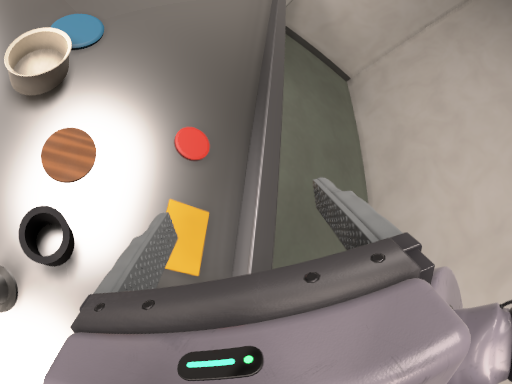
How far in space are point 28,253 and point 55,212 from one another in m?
0.050

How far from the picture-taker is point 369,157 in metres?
2.571

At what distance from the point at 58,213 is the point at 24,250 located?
0.052 m

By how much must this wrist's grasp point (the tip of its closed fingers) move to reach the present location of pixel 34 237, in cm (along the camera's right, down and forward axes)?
(-23.0, 3.5, 0.5)

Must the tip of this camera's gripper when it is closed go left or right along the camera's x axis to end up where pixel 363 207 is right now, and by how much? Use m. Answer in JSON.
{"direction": "right", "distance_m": 0.065}

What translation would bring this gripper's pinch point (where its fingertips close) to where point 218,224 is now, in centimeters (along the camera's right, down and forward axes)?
(-4.3, 3.2, 15.9)

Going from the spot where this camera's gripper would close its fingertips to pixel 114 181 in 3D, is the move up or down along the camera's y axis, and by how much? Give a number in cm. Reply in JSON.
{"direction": "up", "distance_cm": 2.7}

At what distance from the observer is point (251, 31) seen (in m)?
0.580

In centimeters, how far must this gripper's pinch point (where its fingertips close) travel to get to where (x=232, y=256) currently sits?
17.4

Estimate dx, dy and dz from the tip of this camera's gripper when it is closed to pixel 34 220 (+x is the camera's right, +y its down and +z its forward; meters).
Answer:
(-0.211, 0.014, -0.008)

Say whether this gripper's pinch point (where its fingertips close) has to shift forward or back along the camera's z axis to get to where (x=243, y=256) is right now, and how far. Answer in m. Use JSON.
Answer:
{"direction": "forward", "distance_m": 0.138}

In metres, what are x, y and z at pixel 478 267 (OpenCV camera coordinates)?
(1.651, 0.560, 1.255)

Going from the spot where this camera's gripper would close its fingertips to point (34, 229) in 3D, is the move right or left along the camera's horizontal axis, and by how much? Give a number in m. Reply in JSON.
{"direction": "left", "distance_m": 0.224}

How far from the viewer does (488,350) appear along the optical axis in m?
0.172

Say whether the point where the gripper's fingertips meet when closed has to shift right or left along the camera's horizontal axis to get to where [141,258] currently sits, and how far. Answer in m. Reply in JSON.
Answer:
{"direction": "left", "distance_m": 0.053}

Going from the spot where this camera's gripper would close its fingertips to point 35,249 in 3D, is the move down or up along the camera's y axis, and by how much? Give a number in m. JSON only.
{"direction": "down", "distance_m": 0.047}

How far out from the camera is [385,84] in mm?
2631

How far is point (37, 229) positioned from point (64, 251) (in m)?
0.063

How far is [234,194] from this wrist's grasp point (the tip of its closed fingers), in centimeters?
19.4

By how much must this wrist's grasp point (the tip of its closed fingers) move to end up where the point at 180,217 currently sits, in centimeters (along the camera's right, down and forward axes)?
(-8.8, 1.9, 12.6)
